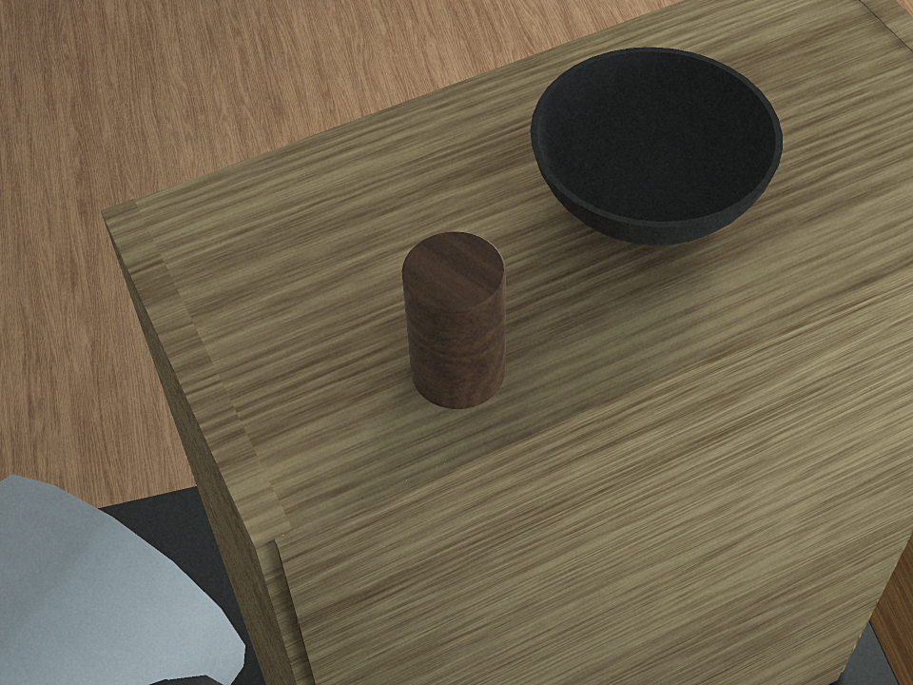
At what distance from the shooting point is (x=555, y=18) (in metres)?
2.462

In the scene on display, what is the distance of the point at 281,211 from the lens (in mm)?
619

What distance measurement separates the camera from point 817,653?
97.2 cm

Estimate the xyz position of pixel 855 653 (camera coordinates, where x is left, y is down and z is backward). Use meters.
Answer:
(-0.307, 0.239, -1.066)

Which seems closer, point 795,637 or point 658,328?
point 658,328

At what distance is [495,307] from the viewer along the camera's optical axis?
513mm

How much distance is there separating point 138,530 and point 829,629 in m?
0.558

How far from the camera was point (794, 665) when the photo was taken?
96.8 cm

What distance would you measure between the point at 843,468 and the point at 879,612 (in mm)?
840

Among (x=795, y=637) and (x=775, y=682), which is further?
(x=775, y=682)

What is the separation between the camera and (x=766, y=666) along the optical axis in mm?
937

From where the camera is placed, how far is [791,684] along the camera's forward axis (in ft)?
3.288

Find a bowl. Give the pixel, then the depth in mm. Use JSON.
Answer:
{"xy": [655, 144], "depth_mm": 632}

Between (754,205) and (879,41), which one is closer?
(754,205)

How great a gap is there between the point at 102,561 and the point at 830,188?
0.380 metres

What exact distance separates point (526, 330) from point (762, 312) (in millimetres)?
99

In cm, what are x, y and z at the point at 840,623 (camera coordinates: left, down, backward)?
(-26.2, 19.2, -94.3)

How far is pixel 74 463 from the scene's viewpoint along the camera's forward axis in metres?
1.938
